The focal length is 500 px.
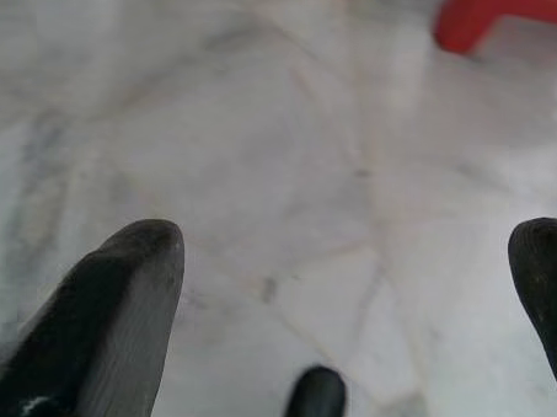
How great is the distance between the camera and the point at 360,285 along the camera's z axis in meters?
0.662

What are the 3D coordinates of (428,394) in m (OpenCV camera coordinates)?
(0.188, 0.233, 0.634)

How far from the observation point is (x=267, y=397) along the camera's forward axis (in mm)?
646

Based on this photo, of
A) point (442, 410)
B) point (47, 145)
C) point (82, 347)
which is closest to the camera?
point (82, 347)

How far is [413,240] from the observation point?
0.676 meters

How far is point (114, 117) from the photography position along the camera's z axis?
0.769m

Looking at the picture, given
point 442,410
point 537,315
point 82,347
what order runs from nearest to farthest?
point 82,347 < point 537,315 < point 442,410

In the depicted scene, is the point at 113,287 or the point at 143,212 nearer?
the point at 113,287

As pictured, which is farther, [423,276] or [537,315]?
[423,276]

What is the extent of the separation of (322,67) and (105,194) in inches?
14.98

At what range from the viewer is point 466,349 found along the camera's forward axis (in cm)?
63.8

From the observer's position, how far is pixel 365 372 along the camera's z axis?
25.35 inches

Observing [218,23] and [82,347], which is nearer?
[82,347]

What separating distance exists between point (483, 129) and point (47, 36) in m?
0.711

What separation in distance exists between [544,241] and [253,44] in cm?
75.4

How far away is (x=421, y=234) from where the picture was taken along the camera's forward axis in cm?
67.9

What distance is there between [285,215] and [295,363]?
0.194m

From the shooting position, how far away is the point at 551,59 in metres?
0.795

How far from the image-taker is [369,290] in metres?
0.660

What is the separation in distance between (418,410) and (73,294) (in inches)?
25.47

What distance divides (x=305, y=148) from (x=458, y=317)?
30.7 centimetres

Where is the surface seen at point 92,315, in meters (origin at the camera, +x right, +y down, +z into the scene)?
(-0.024, 0.014, 0.063)

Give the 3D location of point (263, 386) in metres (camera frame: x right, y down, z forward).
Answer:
(-0.020, 0.230, 0.649)
